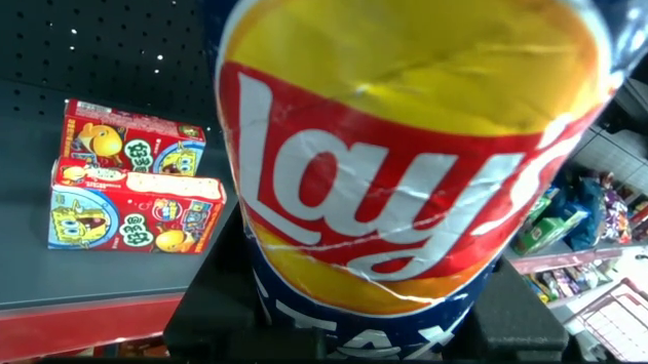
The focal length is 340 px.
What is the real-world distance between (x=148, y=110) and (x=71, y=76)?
0.317ft

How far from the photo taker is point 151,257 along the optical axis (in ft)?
1.198

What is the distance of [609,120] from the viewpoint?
108.6 centimetres

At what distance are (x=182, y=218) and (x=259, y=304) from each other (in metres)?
0.305

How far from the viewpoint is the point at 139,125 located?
387 millimetres

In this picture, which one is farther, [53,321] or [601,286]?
[601,286]

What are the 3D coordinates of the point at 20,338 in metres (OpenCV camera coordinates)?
(-0.249, 0.129, 0.278)

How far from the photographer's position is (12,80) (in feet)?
1.331

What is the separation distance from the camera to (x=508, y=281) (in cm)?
8.4

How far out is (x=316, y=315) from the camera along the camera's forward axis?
0.069 metres

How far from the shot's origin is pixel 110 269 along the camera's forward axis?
33.5cm

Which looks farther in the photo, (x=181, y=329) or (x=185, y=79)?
(x=185, y=79)

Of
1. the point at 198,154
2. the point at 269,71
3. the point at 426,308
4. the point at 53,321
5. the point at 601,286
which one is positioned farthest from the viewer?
the point at 601,286

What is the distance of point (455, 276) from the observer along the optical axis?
6.3 cm

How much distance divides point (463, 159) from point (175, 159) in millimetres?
427

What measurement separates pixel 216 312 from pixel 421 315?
0.043m

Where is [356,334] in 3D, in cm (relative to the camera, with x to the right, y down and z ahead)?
(0.7, 3.2, 7.1)

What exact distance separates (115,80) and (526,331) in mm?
525

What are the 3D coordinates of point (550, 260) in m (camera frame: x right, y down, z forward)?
(0.629, 0.220, 0.951)

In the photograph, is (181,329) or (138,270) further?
(138,270)

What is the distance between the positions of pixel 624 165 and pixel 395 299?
1.775 m

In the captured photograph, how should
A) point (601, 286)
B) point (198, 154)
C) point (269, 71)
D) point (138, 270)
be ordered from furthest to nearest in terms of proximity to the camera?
point (601, 286) > point (198, 154) > point (138, 270) > point (269, 71)

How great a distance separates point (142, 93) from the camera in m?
0.475
